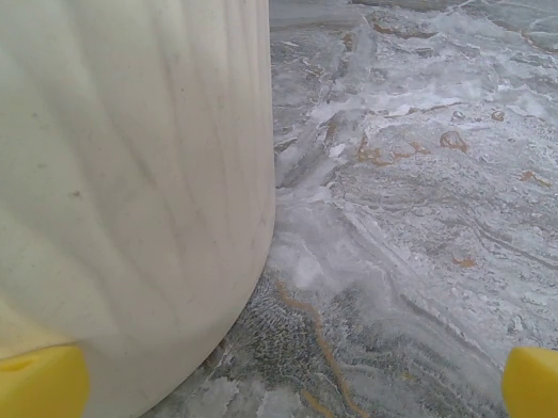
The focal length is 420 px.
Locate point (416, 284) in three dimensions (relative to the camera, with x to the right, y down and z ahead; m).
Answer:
(0.056, 0.031, 0.169)

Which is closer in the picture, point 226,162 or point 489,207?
point 226,162

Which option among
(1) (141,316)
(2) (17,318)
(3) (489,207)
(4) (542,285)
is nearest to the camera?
(2) (17,318)

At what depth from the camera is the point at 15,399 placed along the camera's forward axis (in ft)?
0.238

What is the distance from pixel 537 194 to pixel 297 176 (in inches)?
4.47

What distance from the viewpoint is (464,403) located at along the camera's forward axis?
0.455 feet

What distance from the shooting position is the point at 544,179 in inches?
7.73

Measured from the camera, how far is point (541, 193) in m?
0.191

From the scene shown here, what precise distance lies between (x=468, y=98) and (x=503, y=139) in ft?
0.119

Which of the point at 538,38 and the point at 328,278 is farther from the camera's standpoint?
the point at 538,38

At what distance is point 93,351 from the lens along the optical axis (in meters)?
0.100

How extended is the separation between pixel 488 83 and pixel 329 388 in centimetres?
20.1

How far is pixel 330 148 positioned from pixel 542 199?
4.09 inches

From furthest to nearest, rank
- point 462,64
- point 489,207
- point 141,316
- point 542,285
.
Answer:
point 462,64, point 489,207, point 542,285, point 141,316

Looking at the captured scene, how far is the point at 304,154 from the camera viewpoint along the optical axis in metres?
0.223

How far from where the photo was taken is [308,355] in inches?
6.09

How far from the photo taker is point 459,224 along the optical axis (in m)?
0.185

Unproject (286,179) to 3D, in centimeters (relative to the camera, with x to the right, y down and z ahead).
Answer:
(0.4, -1.5, 21.3)

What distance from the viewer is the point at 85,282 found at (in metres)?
0.089

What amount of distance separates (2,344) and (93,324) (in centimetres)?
1.8

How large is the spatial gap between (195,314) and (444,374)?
0.294 feet

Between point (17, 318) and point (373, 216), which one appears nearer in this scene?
point (17, 318)

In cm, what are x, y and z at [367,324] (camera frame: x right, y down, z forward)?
(3.4, 4.5, 16.0)
